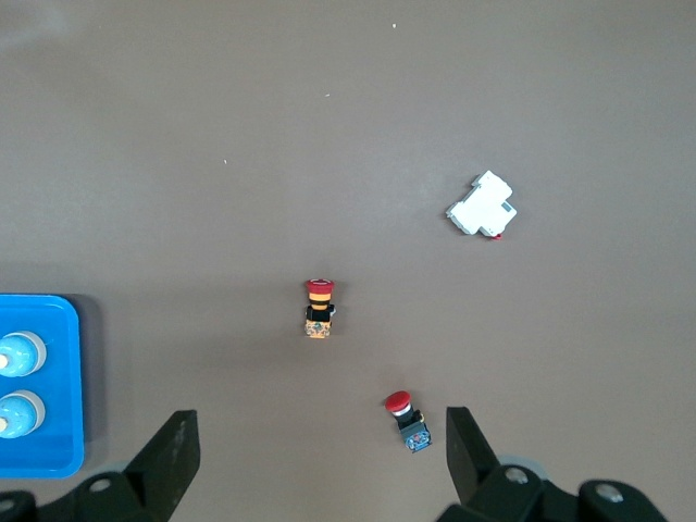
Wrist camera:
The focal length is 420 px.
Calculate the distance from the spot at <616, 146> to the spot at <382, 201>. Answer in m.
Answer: The estimated distance from the spot at <382, 201> to the spot at <616, 146> is 0.326 m.
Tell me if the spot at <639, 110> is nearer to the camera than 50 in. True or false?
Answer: True
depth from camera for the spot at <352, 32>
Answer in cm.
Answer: In camera coordinates, the spot at <352, 32> has a depth of 56.1 cm.
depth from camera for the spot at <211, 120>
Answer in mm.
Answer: The spot at <211, 120> sits 576 mm from the camera.
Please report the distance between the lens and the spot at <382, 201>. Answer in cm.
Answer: In camera coordinates, the spot at <382, 201> has a depth of 58.2 cm.
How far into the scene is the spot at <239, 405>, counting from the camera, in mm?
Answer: Looking through the camera, the spot at <239, 405> is about 610 mm away.
